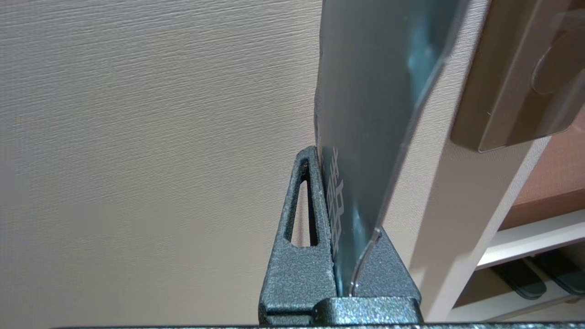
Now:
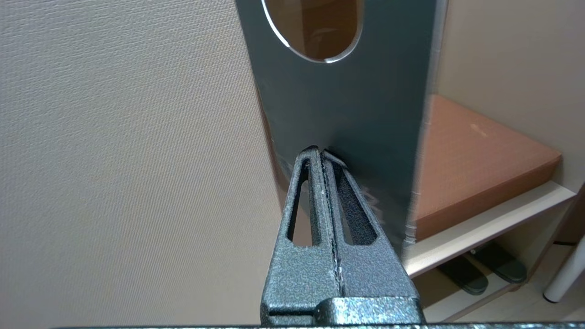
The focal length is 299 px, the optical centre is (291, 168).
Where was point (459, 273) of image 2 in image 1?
[514, 275]
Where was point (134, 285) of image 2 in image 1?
[275, 225]
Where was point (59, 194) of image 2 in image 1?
[249, 105]
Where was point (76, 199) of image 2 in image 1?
[262, 114]
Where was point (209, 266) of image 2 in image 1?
hidden
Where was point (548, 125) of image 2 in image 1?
out of view
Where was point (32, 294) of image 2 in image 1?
[188, 215]
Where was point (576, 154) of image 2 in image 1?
out of view
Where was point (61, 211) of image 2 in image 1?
[243, 126]
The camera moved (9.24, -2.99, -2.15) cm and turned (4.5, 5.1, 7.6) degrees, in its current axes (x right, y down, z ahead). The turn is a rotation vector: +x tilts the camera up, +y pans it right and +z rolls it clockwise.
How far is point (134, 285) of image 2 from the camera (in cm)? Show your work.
In image 1: (275, 225)
Lens distortion: small
With the camera's turn undone = (275, 225) rotated by (-4.5, -5.1, -7.6) degrees = (257, 254)
Shift in x = 257 - 134 = 123 px
Pixels from centre = 257 - 291 = -34 px
Depth = (focal length * move right - pixels from centre * move ahead) / shift = (299 * 9.24 - (-34) * (-2.15)) / 123 = (2762.76 - 73.1) / 123 = 2689.66 / 123 = 21.9 cm
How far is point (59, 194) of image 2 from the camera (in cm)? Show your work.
In image 1: (249, 105)
Lens distortion: small
With the camera's turn undone = (249, 105) rotated by (-4.5, -5.1, -7.6) degrees = (216, 136)
Shift in x = 216 - 59 = 157 px
Pixels from centre = 216 - 291 = -75 px
Depth = (focal length * move right - pixels from centre * move ahead) / shift = (299 * 9.24 - (-75) * (-2.15)) / 157 = (2762.76 - 161.25) / 157 = 2601.51 / 157 = 16.6 cm
